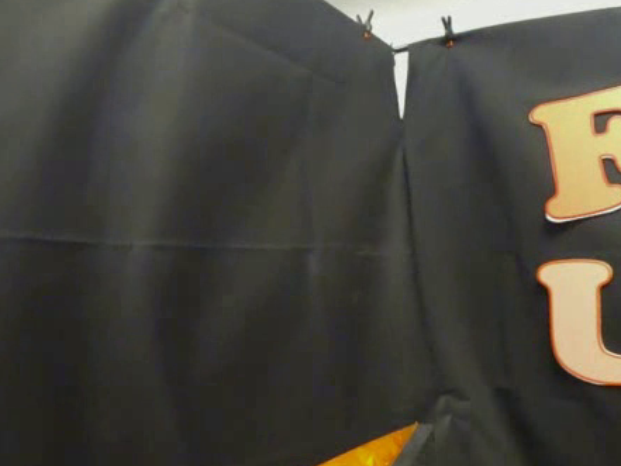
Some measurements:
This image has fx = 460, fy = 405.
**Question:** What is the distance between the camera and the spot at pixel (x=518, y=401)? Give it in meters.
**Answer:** 0.940 m

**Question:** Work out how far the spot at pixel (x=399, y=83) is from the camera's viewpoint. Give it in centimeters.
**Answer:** 118.9 cm

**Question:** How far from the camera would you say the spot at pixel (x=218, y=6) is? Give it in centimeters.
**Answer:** 68.9 cm

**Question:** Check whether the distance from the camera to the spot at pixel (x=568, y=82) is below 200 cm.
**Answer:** yes

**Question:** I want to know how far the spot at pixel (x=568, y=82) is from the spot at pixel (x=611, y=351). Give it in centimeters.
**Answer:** 72.0 cm

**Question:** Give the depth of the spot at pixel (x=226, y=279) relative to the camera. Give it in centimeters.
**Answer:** 69.0 cm

